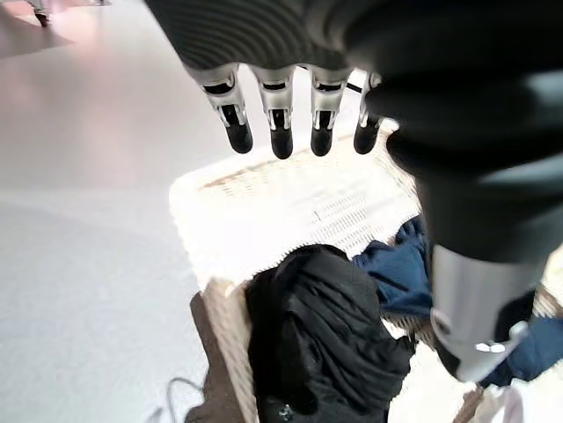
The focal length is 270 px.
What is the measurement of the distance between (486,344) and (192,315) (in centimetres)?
41.5

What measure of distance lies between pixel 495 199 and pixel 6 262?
25.81 inches

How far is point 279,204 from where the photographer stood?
0.385 m

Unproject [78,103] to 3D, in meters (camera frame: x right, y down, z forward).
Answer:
(-0.578, -0.342, 0.763)

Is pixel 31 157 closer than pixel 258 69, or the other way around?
pixel 258 69

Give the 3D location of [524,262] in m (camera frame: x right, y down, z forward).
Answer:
(0.061, 0.009, 0.071)

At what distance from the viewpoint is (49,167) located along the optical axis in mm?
602

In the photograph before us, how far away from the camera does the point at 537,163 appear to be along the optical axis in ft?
0.174

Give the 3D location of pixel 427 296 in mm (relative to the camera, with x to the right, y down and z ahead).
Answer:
(144, 71, 284)

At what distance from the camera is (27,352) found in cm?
38.2

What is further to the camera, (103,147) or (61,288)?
(103,147)

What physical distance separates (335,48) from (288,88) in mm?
67

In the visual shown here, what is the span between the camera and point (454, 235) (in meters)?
0.074

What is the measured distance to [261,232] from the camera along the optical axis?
0.357 m

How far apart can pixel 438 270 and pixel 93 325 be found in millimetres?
489

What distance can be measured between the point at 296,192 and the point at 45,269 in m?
0.437

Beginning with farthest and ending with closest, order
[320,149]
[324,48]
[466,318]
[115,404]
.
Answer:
[115,404] → [320,149] → [466,318] → [324,48]

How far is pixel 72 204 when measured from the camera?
546 mm

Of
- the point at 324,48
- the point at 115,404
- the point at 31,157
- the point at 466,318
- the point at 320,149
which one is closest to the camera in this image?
the point at 324,48

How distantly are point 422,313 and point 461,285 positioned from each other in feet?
0.768

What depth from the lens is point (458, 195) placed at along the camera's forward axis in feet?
0.210

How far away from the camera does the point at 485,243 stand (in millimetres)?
69

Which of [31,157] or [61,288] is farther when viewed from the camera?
[31,157]
